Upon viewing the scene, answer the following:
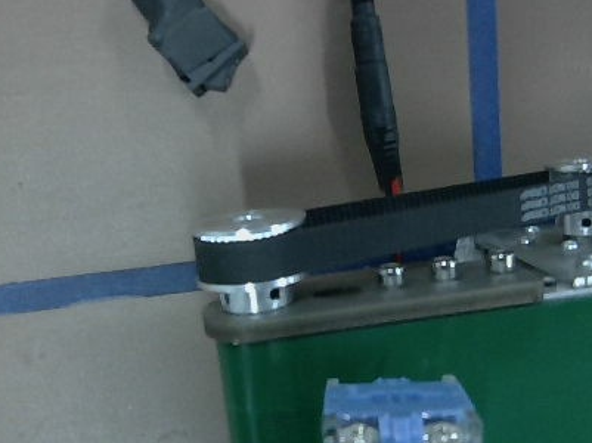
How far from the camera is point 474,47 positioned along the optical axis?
0.224 metres

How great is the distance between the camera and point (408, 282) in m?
0.169

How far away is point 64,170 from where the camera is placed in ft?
0.716

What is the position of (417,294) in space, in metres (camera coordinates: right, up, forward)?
(0.029, -0.018, 0.163)

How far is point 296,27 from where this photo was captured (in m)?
0.217

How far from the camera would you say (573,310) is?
16.6cm

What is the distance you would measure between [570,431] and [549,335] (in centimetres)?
2.8

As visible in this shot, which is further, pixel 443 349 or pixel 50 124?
pixel 50 124

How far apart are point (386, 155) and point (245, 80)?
0.050 meters

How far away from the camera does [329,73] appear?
22.0 centimetres

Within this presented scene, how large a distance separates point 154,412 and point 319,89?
0.401ft

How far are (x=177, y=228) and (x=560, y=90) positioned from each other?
0.136m

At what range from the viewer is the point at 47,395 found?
9.07 inches

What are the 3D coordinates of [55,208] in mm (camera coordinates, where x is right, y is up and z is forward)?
(-75, 4, 220)

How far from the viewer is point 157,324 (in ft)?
0.753

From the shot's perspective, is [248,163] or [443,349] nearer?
[443,349]

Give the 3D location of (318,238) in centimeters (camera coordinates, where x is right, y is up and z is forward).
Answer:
(0.5, -0.4, 15.9)

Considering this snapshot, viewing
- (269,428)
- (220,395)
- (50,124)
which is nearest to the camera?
(269,428)

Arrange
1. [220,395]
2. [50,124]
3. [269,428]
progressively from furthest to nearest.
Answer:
[220,395] → [50,124] → [269,428]

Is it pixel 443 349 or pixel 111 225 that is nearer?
pixel 443 349

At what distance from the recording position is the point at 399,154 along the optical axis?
22.5 centimetres

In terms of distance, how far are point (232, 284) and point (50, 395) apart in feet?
0.357

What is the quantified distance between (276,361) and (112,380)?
3.69 inches
